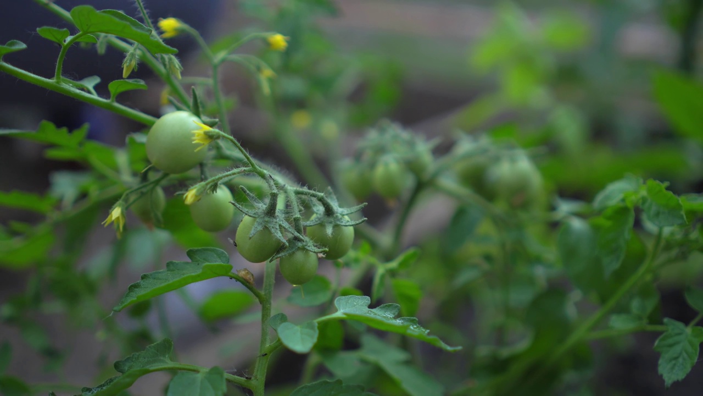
The width of the green tomato at (x=174, y=143) is 1.0 inches.
In camera coordinates, the cluster of tomatoes at (x=219, y=207) has a depth of 12.1 inches.
In this image, the depth of the green tomato at (x=174, y=143) is roughly 11.3 inches.
